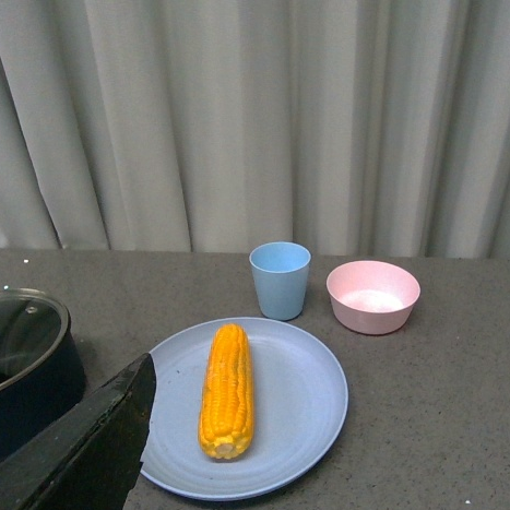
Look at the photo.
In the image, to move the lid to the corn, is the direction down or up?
down

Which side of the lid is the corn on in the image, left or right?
right

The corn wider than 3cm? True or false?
True

